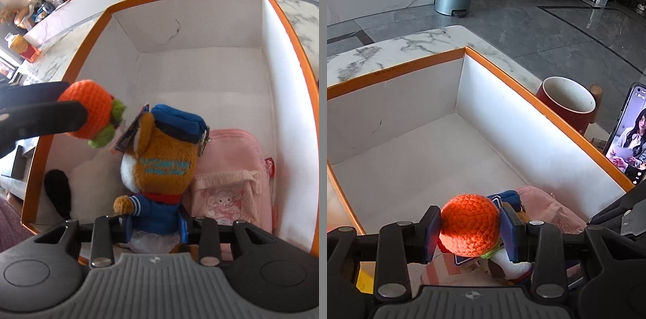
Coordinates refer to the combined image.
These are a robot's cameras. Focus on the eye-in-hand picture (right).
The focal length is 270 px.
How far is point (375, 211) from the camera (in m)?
0.283
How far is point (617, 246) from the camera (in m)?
0.078
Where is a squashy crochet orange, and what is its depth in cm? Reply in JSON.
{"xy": [469, 225], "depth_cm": 13.9}
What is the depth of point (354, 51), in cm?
49.3
